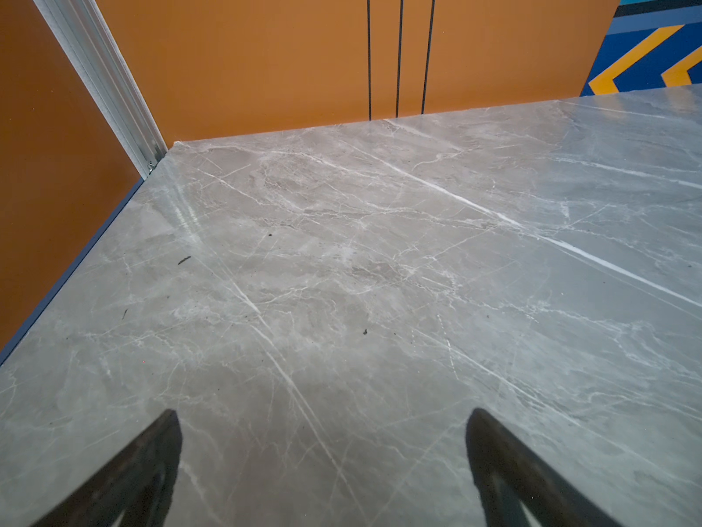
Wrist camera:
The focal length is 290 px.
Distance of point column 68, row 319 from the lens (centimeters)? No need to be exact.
22 centimeters
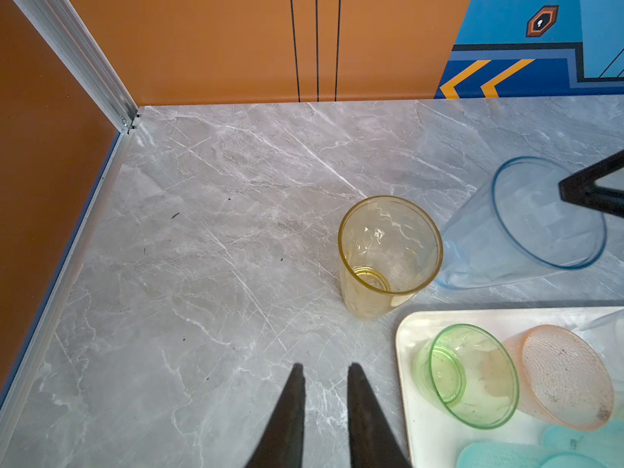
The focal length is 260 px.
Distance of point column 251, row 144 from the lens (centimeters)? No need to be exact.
45 centimeters
